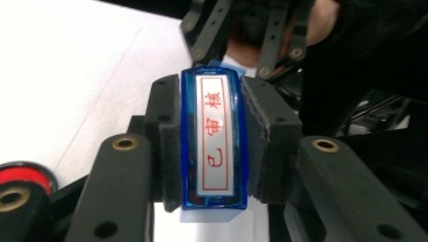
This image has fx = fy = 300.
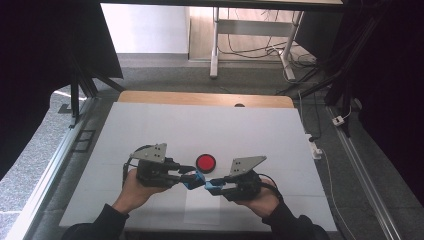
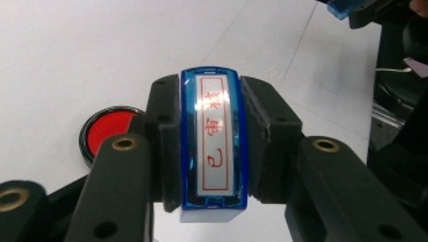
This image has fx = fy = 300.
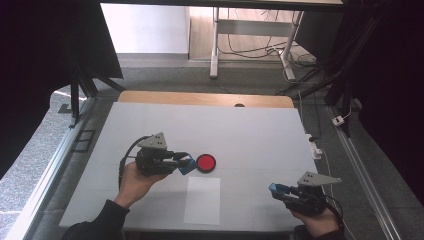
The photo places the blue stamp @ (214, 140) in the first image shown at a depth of 0.097 m.
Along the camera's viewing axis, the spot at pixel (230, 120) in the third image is 0.100 m out.
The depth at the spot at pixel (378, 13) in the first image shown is 0.291 m.
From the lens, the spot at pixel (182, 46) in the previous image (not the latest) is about 0.351 m away.
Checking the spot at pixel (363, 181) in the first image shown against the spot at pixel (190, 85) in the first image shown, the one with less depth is the spot at pixel (363, 181) in the first image shown.
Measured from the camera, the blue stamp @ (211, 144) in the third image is 0.097 m away.
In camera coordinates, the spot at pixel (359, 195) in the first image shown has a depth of 0.064 m.
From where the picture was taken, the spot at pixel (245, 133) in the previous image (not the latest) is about 0.100 m away.
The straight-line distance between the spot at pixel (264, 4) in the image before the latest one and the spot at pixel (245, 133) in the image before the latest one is 0.399 m.
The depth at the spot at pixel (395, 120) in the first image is 0.772 m.
